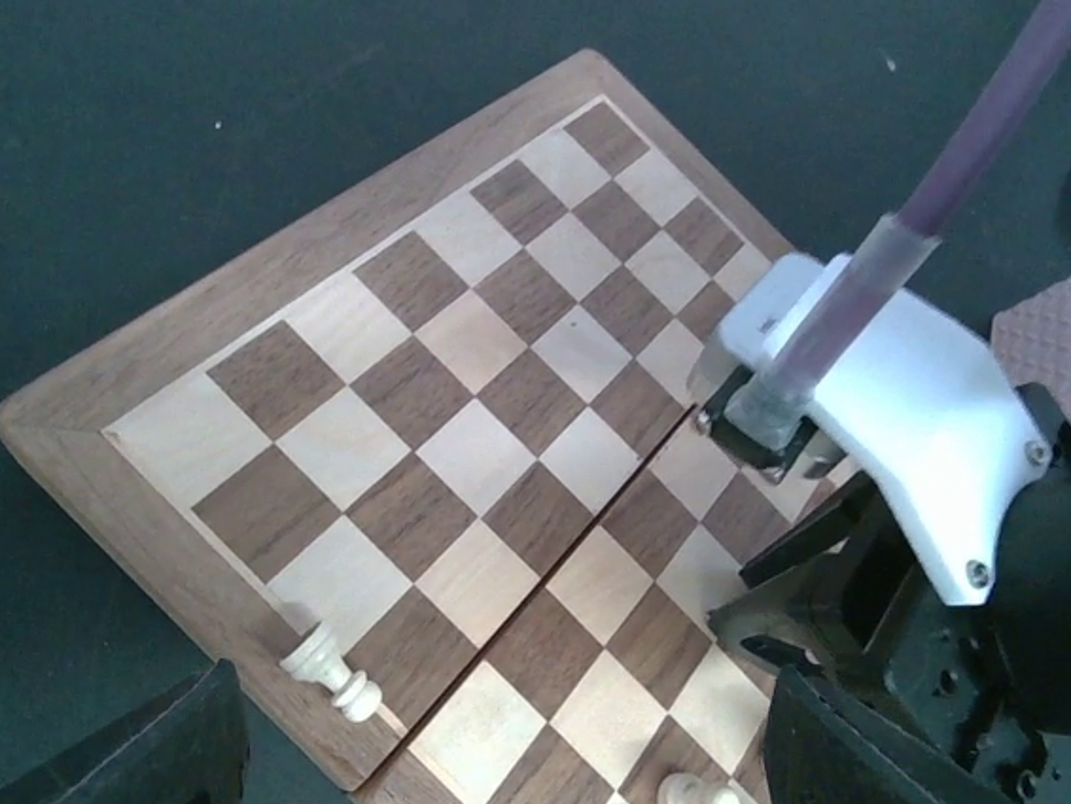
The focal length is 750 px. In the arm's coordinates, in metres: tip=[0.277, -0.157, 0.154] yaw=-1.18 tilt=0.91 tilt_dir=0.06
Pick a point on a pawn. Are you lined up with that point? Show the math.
Pawn: at (315, 663)
Where the gripper would land if lowered vertically: (341, 740)
Gap right in the picture ≈ -0.010 m
Gap up in the picture ≈ 0.019 m
Picture right, in the arm's axes = (cos(yaw), sin(yaw)) = (cos(-1.18), sin(-1.18)) = (0.381, -0.925)
Picture up, in the arm's axes = (-sin(yaw), cos(yaw)) = (0.925, 0.381)
Move = gap right * picture right + gap up * picture up = -0.010 * (0.381, -0.925) + 0.019 * (0.925, 0.381) = (0.014, 0.016) m
Goal = tip + move = (0.277, -0.157) + (0.014, 0.016) = (0.291, -0.141) m
Length of the move = sqrt(0.014^2 + 0.016^2) = 0.021 m
Lined up (within 0.02 m)? 0.021 >= 0.02, so no
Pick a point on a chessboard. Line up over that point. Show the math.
Chessboard: at (364, 434)
Where the gripper would land if lowered vertically: (341, 740)
Gap right in the picture ≈ -0.002 m
Gap up in the picture ≈ 0.090 m
Picture right, in the arm's axes = (cos(yaw), sin(yaw)) = (cos(-1.18), sin(-1.18)) = (0.381, -0.925)
Picture up, in the arm's axes = (-sin(yaw), cos(yaw)) = (0.925, 0.381)
Move = gap right * picture right + gap up * picture up = -0.002 * (0.381, -0.925) + 0.090 * (0.925, 0.381) = (0.082, 0.036) m
Goal = tip + move = (0.277, -0.157) + (0.082, 0.036) = (0.359, -0.121) m
Length of the move = sqrt(0.082^2 + 0.036^2) = 0.090 m
Lined up to begin with (within 0.02 m)? 0.090 >= 0.02, so no
